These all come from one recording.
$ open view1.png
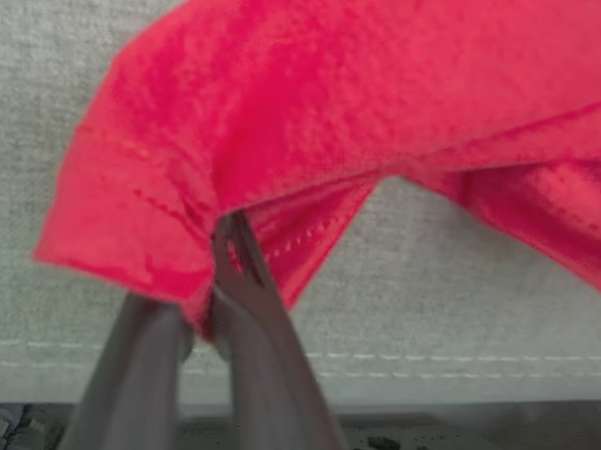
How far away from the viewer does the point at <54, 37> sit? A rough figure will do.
84mm
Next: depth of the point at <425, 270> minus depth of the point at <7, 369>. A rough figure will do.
26mm
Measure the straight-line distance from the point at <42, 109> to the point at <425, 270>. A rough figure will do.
96mm
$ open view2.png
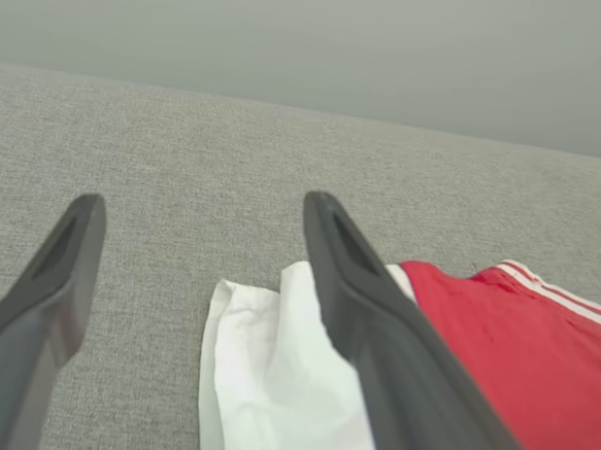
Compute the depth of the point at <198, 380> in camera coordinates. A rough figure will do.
207mm
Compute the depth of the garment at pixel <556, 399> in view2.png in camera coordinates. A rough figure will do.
259mm
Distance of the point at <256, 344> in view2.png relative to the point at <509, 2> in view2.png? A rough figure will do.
560mm
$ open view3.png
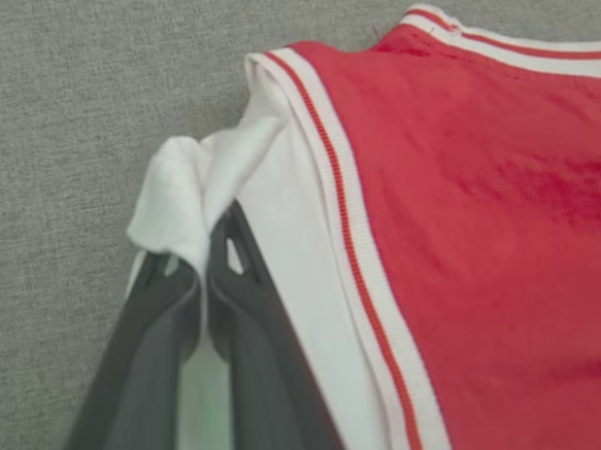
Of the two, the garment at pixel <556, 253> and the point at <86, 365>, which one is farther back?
The garment at pixel <556, 253>
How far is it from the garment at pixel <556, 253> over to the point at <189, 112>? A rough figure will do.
132mm
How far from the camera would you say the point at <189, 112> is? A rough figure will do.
170mm
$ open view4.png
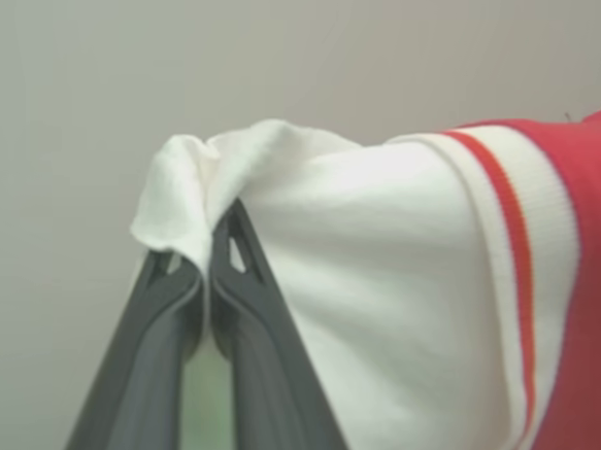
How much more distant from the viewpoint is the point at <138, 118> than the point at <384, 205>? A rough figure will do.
169mm
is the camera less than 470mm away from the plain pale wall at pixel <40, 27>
Yes
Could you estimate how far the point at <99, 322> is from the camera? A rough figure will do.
328mm
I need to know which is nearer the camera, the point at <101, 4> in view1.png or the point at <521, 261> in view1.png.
The point at <101, 4> in view1.png
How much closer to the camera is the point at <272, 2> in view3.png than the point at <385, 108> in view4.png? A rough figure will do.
150mm
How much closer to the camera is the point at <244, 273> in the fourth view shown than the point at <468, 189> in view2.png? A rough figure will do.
295mm
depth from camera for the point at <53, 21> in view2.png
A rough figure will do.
541mm
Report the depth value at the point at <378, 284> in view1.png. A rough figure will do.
131mm
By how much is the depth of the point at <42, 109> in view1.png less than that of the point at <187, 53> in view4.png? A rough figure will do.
194mm
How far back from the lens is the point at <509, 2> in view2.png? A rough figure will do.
612mm
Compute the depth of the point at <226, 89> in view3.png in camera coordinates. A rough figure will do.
177mm
